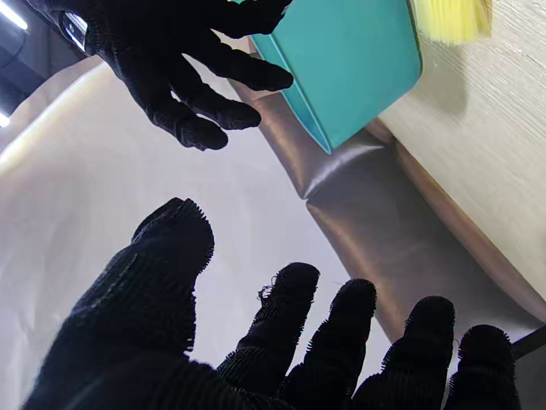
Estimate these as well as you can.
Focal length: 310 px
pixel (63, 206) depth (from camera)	79 cm.
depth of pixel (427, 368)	9 cm.
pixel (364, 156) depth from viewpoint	63 cm.
